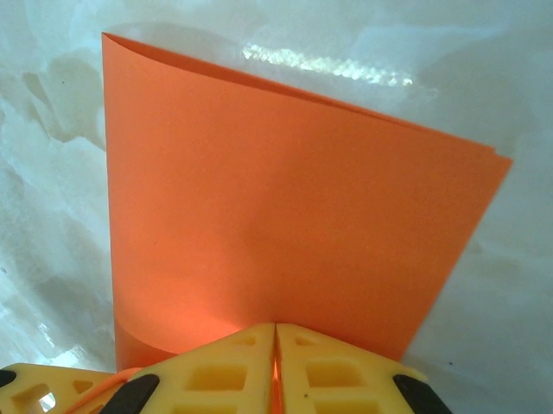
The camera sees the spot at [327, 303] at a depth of 8.0 centimeters.
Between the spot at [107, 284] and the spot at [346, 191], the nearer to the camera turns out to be the spot at [346, 191].
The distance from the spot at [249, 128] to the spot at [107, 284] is 9.2 centimeters.
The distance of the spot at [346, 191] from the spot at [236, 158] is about 2.6 centimeters.
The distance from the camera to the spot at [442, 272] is 6.5 centimeters.
